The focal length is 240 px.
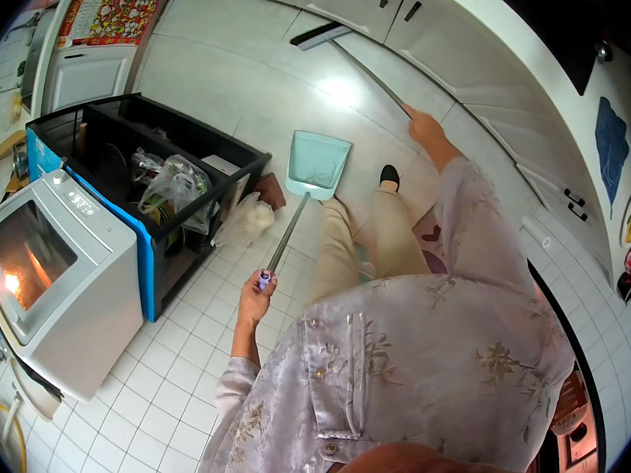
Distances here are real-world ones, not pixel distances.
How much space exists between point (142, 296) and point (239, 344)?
0.38 meters

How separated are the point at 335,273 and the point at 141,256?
552 mm

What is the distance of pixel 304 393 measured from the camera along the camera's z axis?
8.64 inches

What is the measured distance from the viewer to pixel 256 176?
111.6 cm

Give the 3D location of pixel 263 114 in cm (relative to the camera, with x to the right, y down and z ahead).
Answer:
(-24.2, -57.3, 101.5)

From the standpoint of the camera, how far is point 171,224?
51.6cm

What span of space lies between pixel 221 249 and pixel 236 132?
578 mm

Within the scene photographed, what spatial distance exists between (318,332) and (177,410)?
614 millimetres

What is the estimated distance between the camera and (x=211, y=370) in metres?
0.67

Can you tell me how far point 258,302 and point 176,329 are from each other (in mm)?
503

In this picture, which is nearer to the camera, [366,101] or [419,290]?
[419,290]

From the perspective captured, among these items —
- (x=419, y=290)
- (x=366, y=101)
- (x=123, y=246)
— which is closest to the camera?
(x=419, y=290)

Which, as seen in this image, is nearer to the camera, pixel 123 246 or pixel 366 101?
pixel 123 246

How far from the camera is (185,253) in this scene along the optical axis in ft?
3.06

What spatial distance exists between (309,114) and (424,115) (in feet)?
2.19

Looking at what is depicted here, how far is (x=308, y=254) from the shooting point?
1.40 m

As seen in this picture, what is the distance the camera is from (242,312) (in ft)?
1.47

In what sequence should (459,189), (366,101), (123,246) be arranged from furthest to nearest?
(366,101) > (123,246) > (459,189)

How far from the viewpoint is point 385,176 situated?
107.8cm

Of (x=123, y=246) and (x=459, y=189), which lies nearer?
(x=459, y=189)

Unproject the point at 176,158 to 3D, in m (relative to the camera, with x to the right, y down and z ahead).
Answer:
(-0.470, -0.271, 0.698)

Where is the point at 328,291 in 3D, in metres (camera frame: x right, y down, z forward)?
(0.039, 0.164, 0.705)

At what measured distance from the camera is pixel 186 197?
0.67 metres
